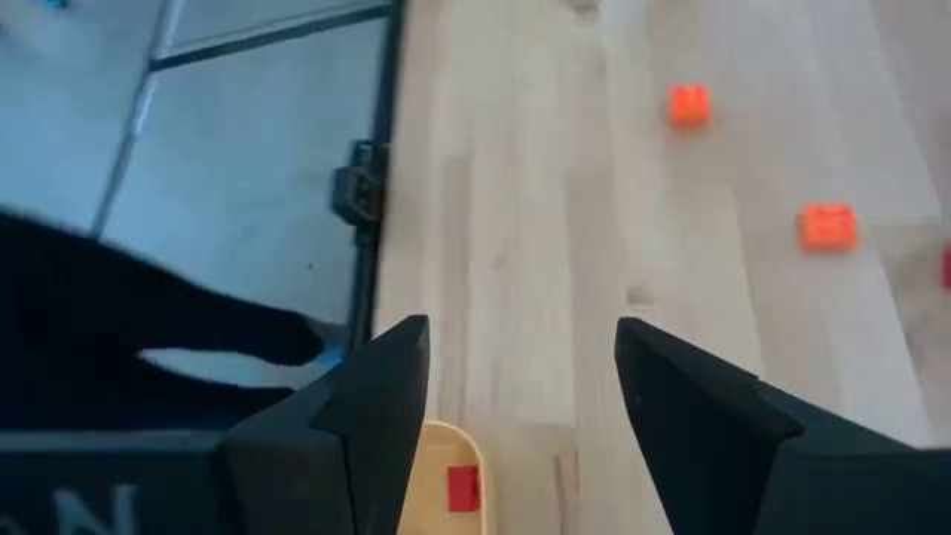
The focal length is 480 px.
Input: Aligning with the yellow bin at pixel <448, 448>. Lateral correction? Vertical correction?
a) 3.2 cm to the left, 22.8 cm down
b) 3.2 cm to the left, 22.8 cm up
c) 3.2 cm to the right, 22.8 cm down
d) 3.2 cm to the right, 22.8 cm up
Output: a) 3.2 cm to the left, 22.8 cm down
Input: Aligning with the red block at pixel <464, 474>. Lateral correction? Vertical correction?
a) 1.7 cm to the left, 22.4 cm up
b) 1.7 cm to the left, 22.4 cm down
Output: b) 1.7 cm to the left, 22.4 cm down
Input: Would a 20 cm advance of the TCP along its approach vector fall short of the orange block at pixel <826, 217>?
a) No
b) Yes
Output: b) Yes
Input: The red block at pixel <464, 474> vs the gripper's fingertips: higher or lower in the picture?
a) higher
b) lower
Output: b) lower
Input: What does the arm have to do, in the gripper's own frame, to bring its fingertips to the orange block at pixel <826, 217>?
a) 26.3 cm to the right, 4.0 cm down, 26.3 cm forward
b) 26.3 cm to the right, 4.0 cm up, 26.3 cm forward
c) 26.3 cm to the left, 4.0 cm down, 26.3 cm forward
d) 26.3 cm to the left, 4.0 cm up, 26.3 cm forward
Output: a) 26.3 cm to the right, 4.0 cm down, 26.3 cm forward
